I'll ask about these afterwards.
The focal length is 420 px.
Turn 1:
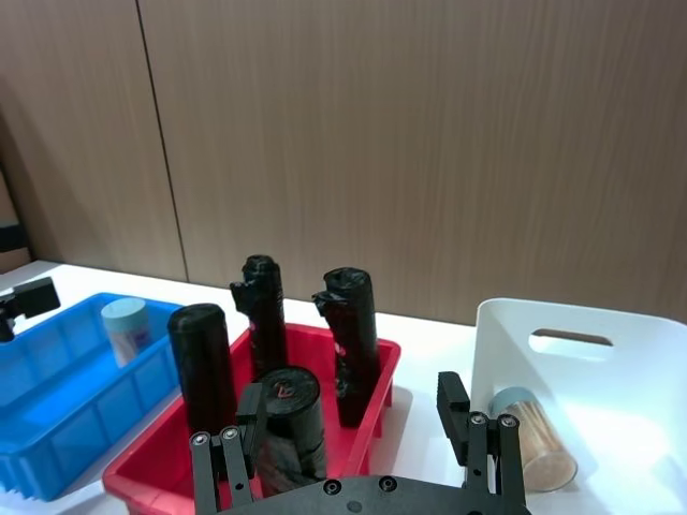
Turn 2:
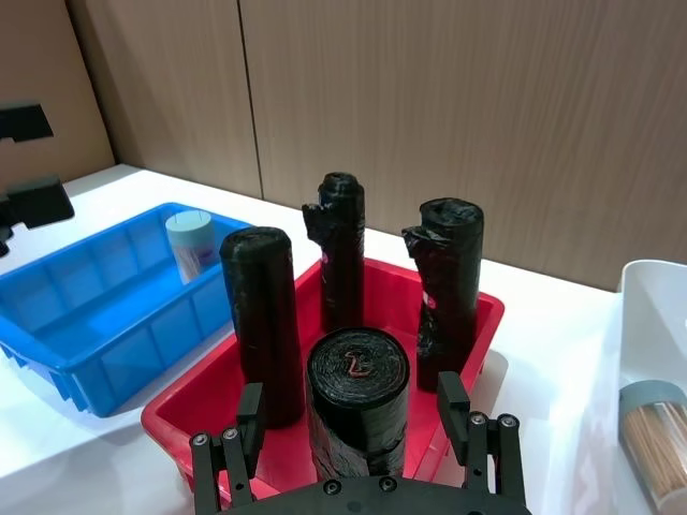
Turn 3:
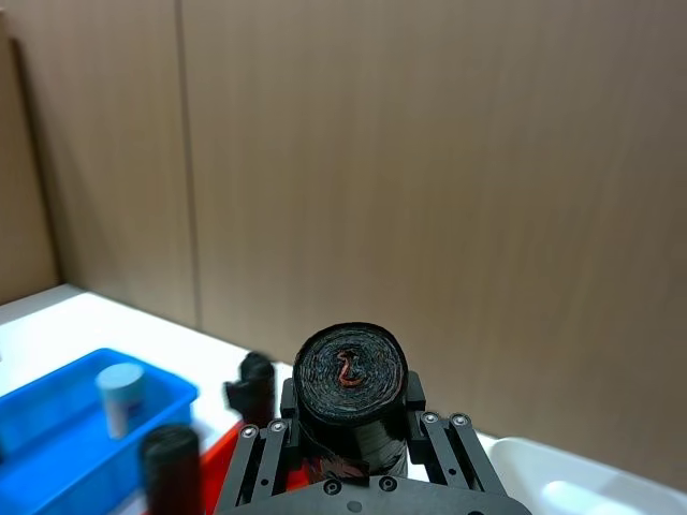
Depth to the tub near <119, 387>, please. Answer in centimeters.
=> 47.4
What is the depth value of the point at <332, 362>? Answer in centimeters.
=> 14.3
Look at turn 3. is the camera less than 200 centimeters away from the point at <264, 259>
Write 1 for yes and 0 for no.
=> 1
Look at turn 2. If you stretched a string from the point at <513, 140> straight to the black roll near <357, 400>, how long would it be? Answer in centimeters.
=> 40.1
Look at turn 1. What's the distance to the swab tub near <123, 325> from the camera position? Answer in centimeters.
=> 49.3
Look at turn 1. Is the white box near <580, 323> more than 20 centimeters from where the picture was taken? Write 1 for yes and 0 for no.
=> 1
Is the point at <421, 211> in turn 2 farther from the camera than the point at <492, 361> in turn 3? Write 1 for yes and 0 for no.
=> 0
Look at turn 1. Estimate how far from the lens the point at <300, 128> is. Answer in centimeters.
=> 58.9
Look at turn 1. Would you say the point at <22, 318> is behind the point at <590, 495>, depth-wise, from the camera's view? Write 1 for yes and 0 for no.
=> 1
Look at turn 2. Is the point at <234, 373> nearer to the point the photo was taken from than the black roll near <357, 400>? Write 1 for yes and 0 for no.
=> 0
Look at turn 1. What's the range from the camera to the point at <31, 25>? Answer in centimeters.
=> 65.8
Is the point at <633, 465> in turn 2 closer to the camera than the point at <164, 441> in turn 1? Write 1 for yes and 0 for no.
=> 1
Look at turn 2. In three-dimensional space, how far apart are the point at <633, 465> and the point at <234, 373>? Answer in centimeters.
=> 30.2
